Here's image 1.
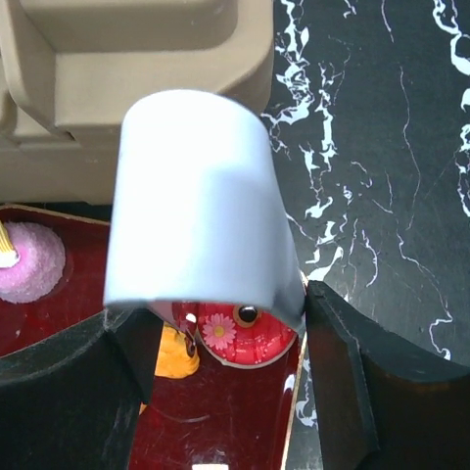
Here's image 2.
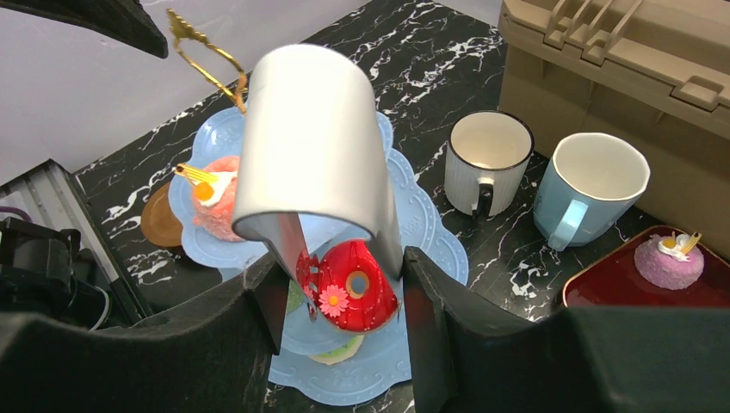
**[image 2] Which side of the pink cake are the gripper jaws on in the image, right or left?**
Left

